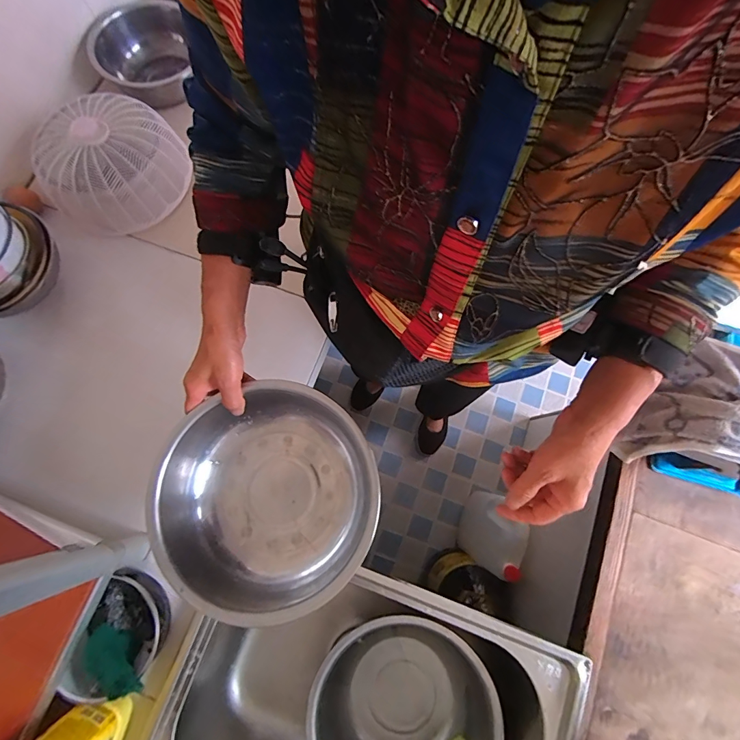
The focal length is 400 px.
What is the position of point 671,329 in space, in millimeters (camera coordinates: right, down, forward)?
(241, -32, 316)

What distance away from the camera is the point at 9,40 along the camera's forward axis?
634mm

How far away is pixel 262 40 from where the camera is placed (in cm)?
18.8

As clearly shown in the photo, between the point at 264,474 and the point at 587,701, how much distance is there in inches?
20.31

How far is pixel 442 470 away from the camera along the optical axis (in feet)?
4.118

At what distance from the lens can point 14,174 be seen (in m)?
0.680

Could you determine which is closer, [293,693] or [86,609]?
[86,609]

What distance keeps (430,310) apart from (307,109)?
0.504ft

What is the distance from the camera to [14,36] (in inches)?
25.10

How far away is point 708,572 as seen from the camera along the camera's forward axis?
0.564 metres

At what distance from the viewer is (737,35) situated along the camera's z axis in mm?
142

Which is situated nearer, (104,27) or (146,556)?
(146,556)

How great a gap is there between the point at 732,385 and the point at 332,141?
52.6 cm

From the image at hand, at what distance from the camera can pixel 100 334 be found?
719 millimetres

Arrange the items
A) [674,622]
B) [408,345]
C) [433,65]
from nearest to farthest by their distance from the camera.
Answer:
1. [433,65]
2. [408,345]
3. [674,622]

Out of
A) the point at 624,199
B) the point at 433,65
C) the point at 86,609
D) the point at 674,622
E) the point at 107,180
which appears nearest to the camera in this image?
the point at 433,65

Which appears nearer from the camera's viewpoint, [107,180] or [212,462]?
[212,462]

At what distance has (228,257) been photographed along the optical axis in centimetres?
39.9

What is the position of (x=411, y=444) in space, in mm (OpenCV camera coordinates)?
(133, 240, 1269)

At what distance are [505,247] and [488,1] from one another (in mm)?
131

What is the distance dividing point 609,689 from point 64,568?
67.7cm

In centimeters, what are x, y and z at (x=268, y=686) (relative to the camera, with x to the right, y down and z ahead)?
(-17.1, 53.4, 66.7)

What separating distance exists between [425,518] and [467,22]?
1.257m
